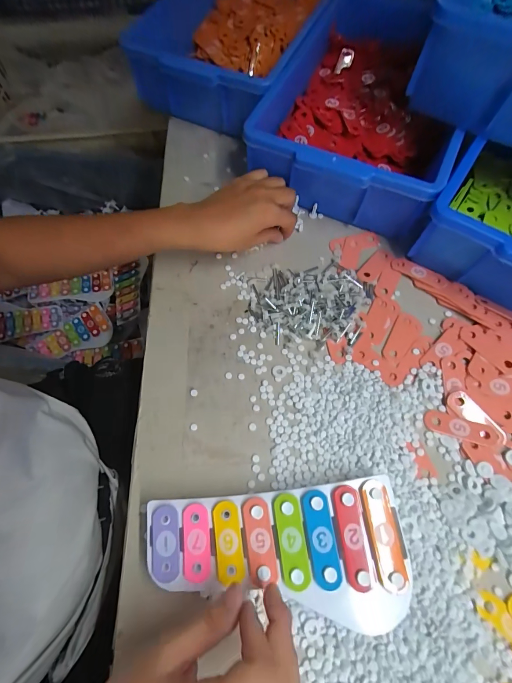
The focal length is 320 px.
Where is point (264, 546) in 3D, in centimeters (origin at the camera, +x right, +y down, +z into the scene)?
(0.7, 17.8, 28.2)

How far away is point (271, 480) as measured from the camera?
13.11 inches

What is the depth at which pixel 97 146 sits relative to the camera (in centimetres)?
87.4

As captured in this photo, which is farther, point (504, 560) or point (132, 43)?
point (132, 43)

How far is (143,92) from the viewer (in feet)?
1.61

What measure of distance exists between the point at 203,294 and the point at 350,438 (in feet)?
0.80

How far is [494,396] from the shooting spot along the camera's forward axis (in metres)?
0.37

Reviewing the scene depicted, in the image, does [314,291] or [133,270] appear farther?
[133,270]

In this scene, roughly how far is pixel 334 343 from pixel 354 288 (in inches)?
3.17

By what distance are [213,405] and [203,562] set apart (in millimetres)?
147

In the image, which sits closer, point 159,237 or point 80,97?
point 159,237

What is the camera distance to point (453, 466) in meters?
0.35

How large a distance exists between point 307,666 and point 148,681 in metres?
0.15

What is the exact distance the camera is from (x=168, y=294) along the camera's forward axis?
409 mm

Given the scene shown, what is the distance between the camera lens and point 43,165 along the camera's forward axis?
86.4 cm

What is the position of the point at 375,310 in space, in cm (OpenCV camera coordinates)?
(14.8, -3.8, 41.0)

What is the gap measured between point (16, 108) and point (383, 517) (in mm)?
1527

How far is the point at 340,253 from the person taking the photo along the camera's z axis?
1.437 ft

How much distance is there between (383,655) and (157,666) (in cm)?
19.8

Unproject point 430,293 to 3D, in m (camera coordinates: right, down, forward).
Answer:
(0.219, -0.061, 0.417)

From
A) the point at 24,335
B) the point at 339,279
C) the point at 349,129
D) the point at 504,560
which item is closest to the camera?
the point at 504,560

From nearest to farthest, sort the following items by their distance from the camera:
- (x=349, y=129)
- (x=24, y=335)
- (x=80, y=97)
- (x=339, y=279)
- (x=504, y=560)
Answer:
(x=504, y=560) < (x=339, y=279) < (x=349, y=129) < (x=24, y=335) < (x=80, y=97)

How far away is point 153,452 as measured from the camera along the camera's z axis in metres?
0.34
